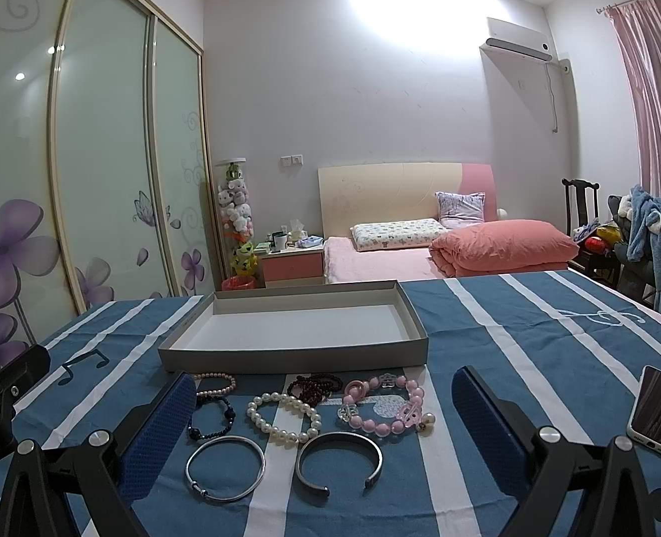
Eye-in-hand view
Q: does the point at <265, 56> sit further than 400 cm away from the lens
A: Nope.
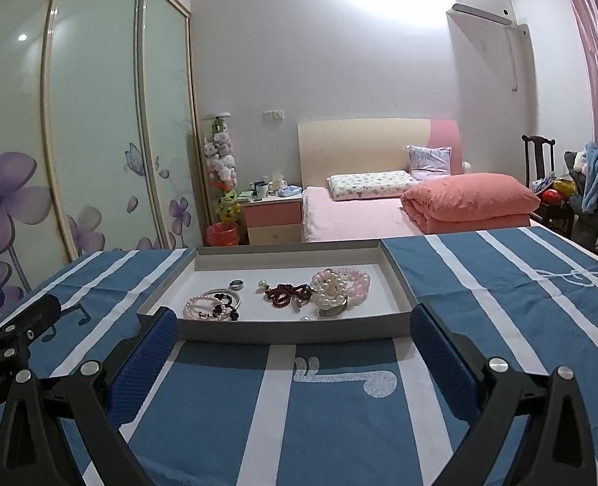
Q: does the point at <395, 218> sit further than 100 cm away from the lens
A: Yep.
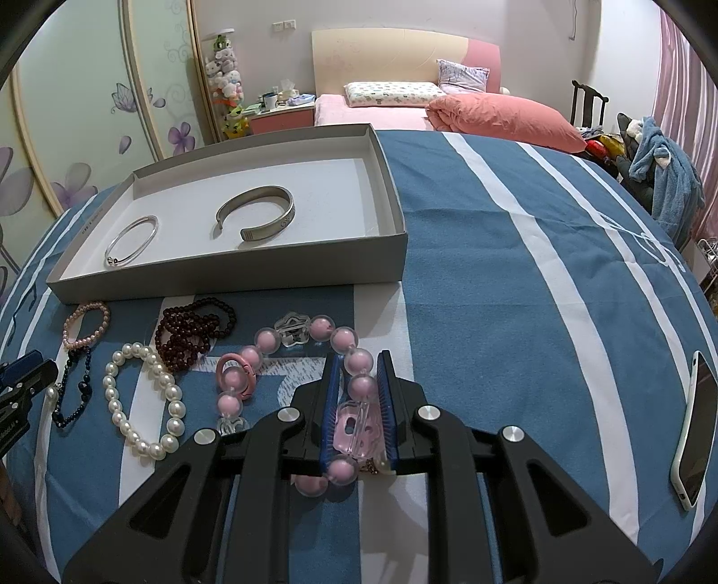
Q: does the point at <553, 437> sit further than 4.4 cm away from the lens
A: Yep.
